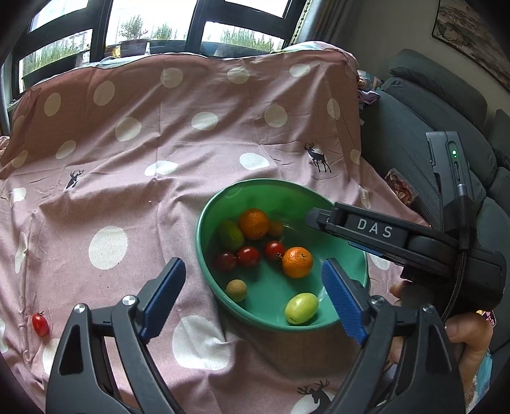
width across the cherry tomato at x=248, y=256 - 28 mm
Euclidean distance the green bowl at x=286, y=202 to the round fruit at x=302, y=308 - 161 mm
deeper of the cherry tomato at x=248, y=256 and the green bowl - The green bowl
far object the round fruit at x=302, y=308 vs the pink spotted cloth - The pink spotted cloth
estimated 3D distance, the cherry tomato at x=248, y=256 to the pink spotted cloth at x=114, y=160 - 318 mm
